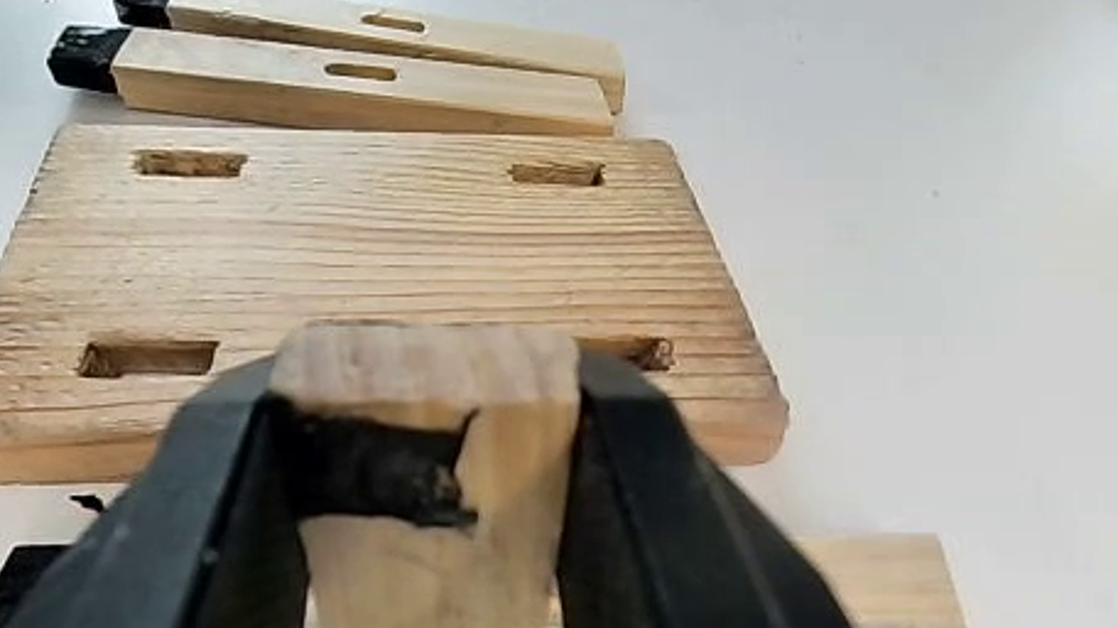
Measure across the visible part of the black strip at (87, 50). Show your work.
Actual size ≈ 2.7 cm
Edge pixels: (80, 89), (91, 29)
Size in the image = √((91 − 80)² + (89 − 29)²) = 61 px
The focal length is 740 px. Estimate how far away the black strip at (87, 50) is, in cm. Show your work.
Distance from the camera = focal length × actual size ÷ size in the image = 740 × 2.7 ÷ 61 = 32.8 cm
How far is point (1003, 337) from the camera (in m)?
0.275
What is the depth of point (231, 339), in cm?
21.4
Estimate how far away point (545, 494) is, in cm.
8.1
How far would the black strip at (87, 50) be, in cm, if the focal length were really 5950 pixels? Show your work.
Distance from the camera = focal length × actual size ÷ size in the image = 5950 × 2.7 ÷ 61 = 263.4 cm
